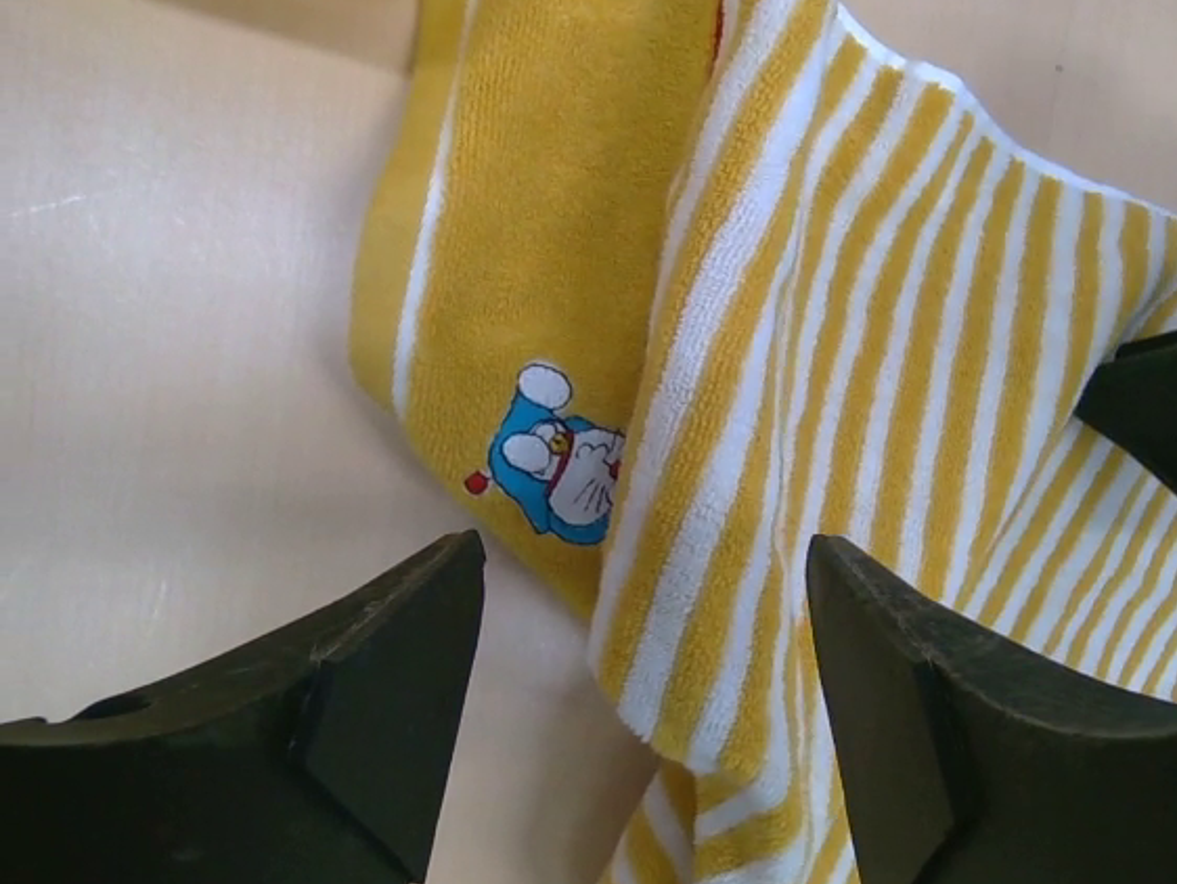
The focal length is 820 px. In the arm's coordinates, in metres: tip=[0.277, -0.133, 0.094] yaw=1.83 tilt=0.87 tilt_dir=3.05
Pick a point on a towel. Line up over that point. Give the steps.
Towel: pixel (719, 288)
Going straight down, the gripper lands at: (559, 506)
Offset right in the image ≈ 0.024 m
Offset up in the image ≈ 0.050 m
Image right, in the arm's axes = (cos(yaw), sin(yaw)) = (cos(1.83), sin(1.83)) = (-0.256, 0.967)
Image up, in the arm's axes = (-sin(yaw), cos(yaw)) = (-0.967, -0.256)
Move = offset right × image right + offset up × image up = 0.024 × (-0.256, 0.967) + 0.050 × (-0.967, -0.256) = (-0.054, 0.010) m
Goal = tip + move = (0.277, -0.133) + (-0.054, 0.010) = (0.223, -0.123) m
Length of the move = √((-0.054)² + 0.010²) = 0.055 m
Lined up already (within 0.02 m)? 0.055 ≥ 0.02, so no
